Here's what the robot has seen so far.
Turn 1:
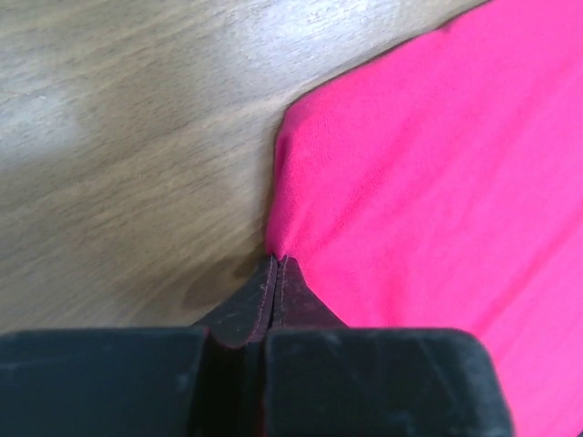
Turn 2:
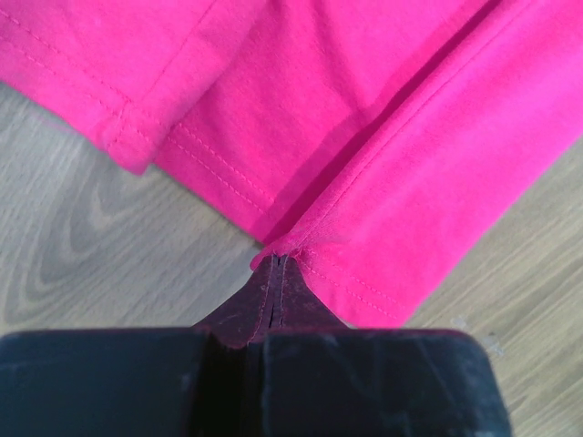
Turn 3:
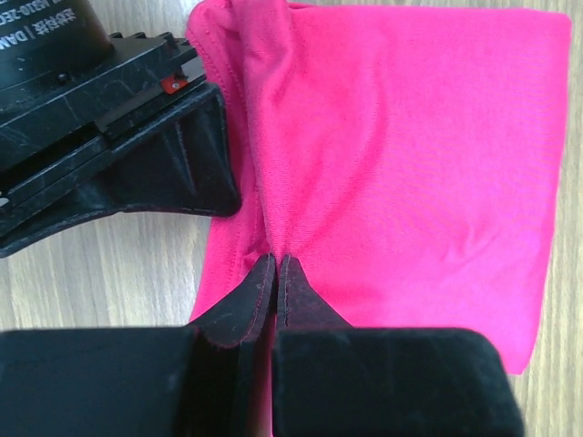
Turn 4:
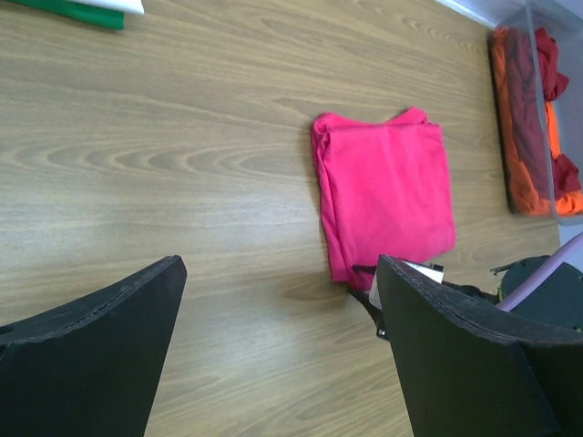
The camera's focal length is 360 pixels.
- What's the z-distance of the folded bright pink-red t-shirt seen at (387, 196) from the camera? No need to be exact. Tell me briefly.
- 470 mm from the camera.
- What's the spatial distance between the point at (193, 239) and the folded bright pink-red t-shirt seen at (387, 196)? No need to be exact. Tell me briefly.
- They're about 259 mm apart.
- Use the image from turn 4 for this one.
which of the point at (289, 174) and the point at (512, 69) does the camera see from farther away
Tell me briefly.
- My answer is the point at (512, 69).
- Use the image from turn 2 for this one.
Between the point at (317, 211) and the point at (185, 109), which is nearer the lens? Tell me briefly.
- The point at (185, 109) is closer to the camera.
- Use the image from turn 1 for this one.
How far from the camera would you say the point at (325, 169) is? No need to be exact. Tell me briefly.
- 147 mm from the camera.
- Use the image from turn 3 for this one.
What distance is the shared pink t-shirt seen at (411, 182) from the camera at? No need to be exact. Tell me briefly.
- Close to 203 mm.
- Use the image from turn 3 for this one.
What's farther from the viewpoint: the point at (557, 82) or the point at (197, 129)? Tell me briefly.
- It's the point at (557, 82).
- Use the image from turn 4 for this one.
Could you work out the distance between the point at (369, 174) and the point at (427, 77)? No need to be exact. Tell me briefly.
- Best guess: 242 mm.
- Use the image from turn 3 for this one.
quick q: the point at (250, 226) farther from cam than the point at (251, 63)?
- Yes
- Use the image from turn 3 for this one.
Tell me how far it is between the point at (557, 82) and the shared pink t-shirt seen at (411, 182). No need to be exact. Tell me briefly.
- Looks like 102 mm.
